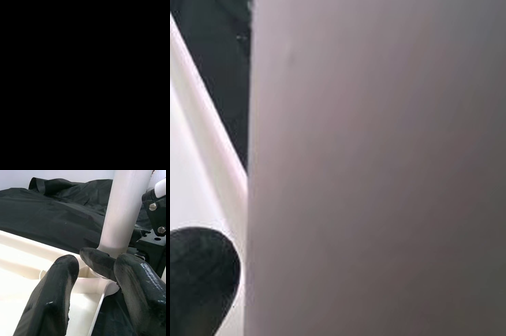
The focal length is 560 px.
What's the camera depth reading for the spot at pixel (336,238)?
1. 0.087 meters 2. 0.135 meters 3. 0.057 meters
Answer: 3.
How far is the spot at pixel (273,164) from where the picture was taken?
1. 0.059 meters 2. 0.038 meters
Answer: 1.
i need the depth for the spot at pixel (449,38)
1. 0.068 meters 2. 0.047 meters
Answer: 2.
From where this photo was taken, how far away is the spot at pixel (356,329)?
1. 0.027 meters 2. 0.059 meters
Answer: 2.
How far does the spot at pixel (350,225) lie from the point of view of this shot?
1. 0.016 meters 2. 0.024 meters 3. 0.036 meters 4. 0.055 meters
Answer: 4.
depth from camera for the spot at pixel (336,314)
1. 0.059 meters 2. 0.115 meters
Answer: 1.
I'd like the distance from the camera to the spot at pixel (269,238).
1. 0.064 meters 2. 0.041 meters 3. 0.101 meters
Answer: 1.
